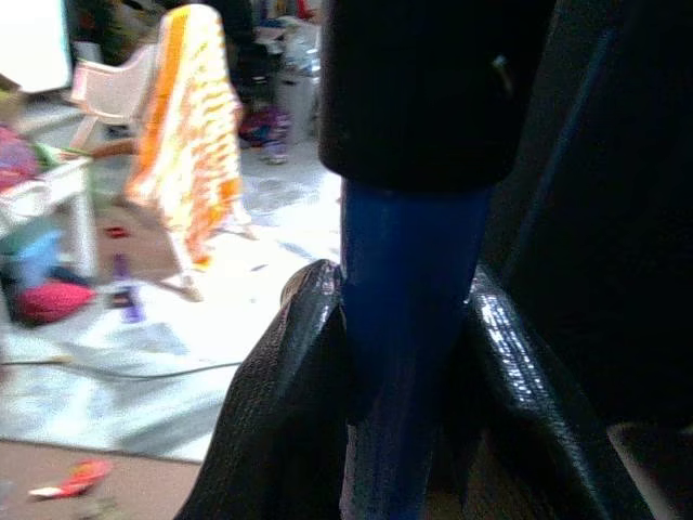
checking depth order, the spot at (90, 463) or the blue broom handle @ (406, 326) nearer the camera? the blue broom handle @ (406, 326)
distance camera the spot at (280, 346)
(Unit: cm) ~6.4 cm
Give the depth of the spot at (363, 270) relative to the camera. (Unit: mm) ~62 mm
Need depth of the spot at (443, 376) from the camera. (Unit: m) ~0.072 m
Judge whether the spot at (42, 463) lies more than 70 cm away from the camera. yep
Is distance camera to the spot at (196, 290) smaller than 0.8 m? nope
